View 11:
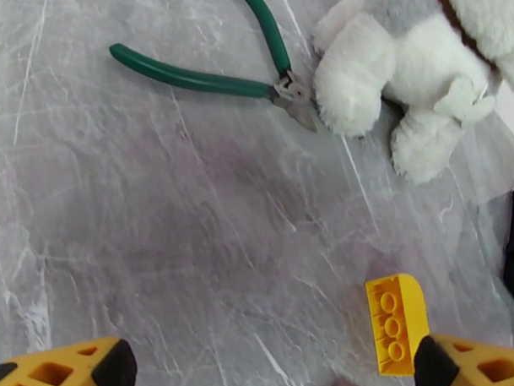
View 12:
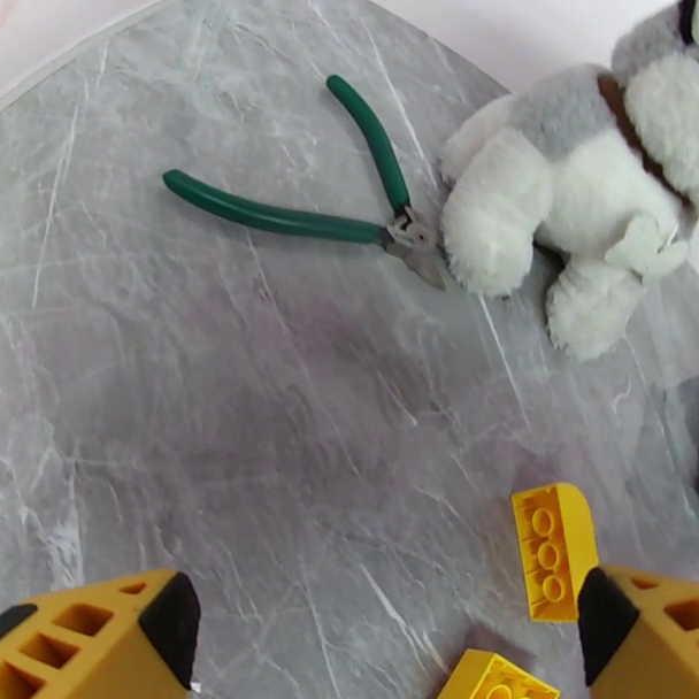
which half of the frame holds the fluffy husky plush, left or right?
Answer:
right
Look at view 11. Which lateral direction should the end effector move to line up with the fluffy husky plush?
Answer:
right
